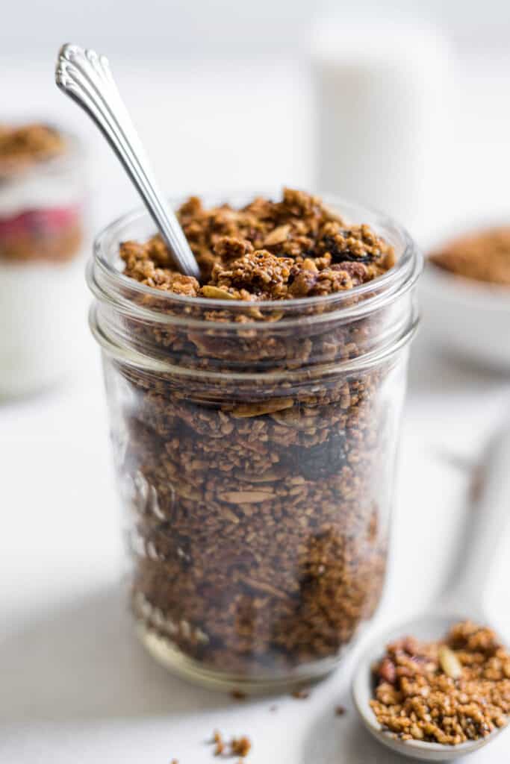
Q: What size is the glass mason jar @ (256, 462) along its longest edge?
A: 5.0 inches.
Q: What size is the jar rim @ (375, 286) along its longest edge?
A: 3.3 inches.
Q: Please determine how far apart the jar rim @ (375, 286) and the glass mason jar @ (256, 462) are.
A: 2.1 inches.
